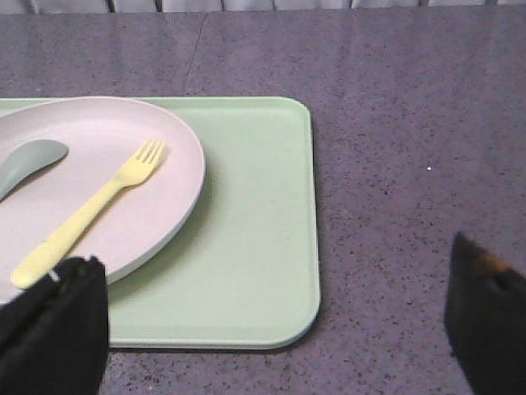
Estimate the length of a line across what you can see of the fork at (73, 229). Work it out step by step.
Real size ≈ 16.1 cm
Edges: (15, 285), (165, 143)
Size in the image = √((165 - 15)² + (285 - 143)²) = 207 px
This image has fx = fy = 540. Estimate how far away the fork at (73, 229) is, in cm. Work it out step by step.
Distance = focal length · real size / size in the image = 540 · 16.1 / 207 = 42.0 cm
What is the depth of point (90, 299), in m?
0.11
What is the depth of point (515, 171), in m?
0.44
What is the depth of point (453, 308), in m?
0.11
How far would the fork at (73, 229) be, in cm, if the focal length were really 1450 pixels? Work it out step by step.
Distance = focal length · real size / size in the image = 1450 · 16.1 / 207 = 112.8 cm
